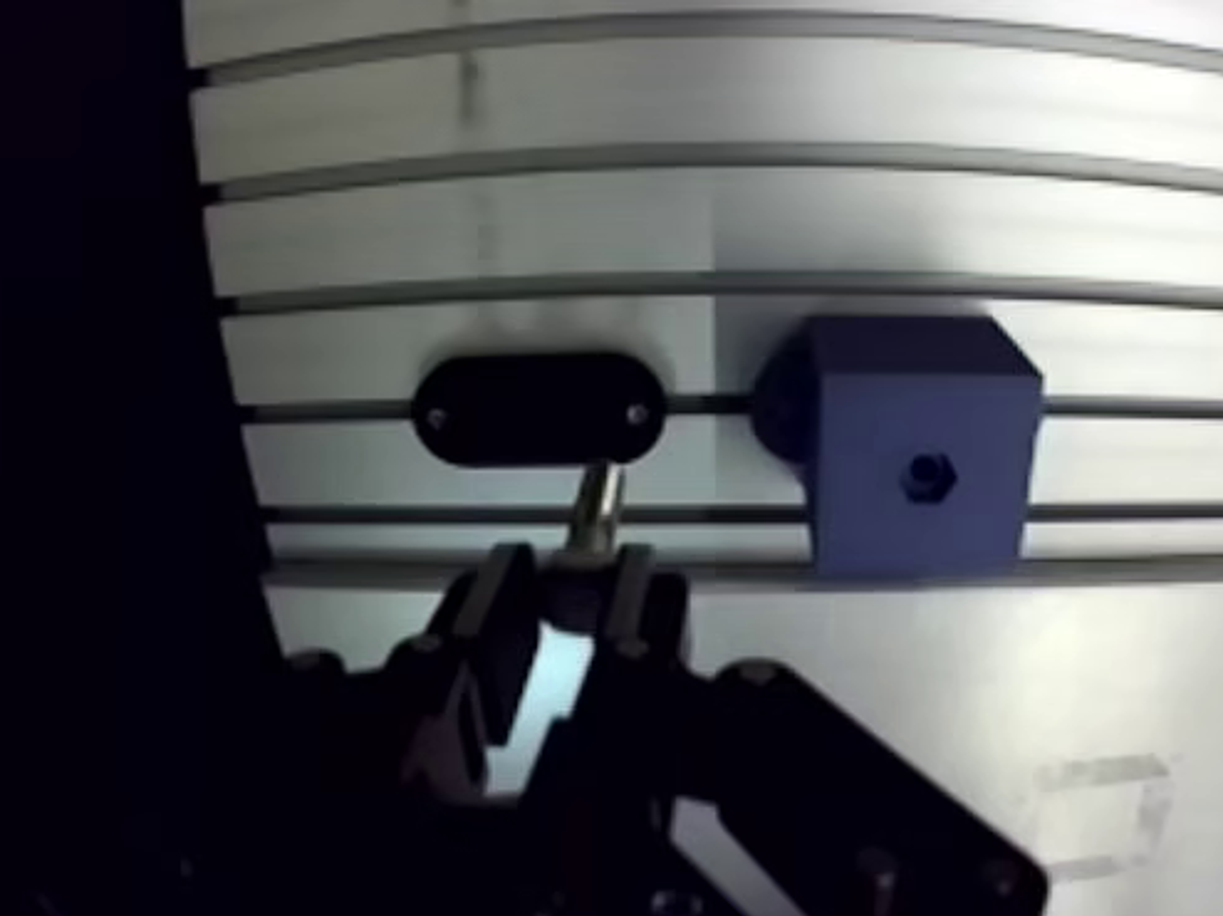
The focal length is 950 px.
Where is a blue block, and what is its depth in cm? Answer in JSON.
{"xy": [902, 392], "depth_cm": 30.5}
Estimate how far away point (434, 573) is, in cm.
40.6
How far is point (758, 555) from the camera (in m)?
0.412
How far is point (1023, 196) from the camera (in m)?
0.342
